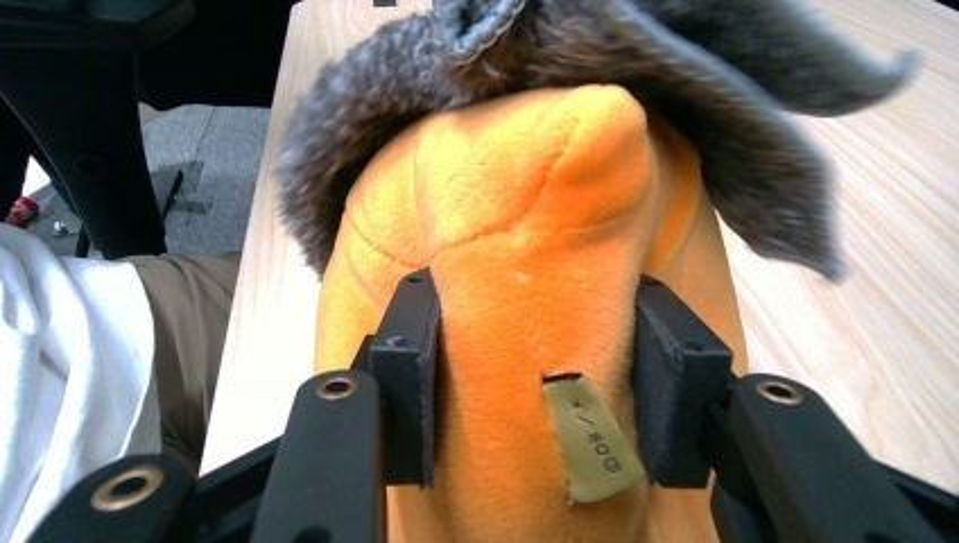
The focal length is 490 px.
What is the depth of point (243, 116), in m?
1.587
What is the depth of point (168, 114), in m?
1.604
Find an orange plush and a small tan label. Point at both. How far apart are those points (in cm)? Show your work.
Orange plush: pixel (534, 193), depth ≈ 7.9 cm
Small tan label: pixel (605, 467), depth ≈ 7.8 cm
Difference across the image ≈ 4.5 cm
Depth difference = 7.9 − 7.8 = 0.1 cm
Straight-line distance = √(difference across the image² + depth difference²) = √(4.5² + 0.1²) = 4.5 cm
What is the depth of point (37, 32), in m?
0.315
